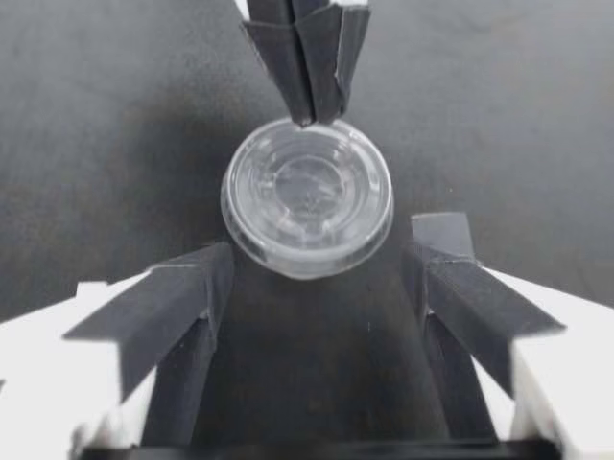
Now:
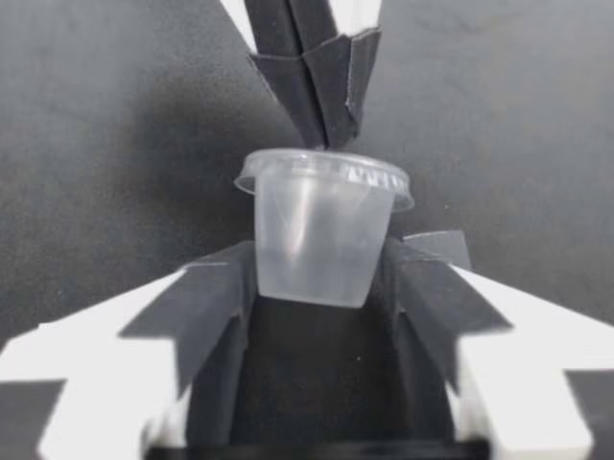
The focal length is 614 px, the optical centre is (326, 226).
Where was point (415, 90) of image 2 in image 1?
[422, 82]
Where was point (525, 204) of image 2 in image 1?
[526, 192]
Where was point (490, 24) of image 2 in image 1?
[494, 22]
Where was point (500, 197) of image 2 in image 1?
[502, 185]
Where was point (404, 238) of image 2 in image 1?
[409, 220]
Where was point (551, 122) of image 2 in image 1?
[551, 115]
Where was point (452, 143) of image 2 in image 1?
[456, 132]
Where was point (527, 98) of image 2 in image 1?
[529, 92]
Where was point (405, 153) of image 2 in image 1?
[411, 141]
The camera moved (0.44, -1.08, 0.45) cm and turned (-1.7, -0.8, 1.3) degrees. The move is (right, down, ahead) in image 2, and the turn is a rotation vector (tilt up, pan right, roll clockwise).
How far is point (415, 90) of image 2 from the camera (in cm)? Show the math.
Match in image 1: (422, 82)
Lens distortion: small
Corrected for the turn = (422, 82) rotated by (1.7, 0.8, -1.3) degrees = (428, 60)
Parallax in y = 60 - 90 = -30 px
Pixels from centre = 60 - 226 = -166 px
Depth = (focal length * move down - pixels from centre * move ahead) / parallax = (614 * (-1.08) - (-166) * 0.45) / (-30) = (-663.12 - (-74.7)) / (-30) = -588.42 / (-30) = 19.6 cm
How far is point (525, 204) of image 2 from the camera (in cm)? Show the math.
Match in image 1: (526, 192)
Lens distortion: small
Corrected for the turn = (526, 192) rotated by (1.7, 0.8, -1.3) degrees = (535, 169)
Parallax in y = 169 - 204 = -35 px
Pixels from centre = 169 - 226 = -57 px
Depth = (focal length * move down - pixels from centre * move ahead) / parallax = (614 * (-1.08) - (-57) * 0.45) / (-35) = (-663.12 - (-25.65)) / (-35) = -637.47 / (-35) = 18.2 cm
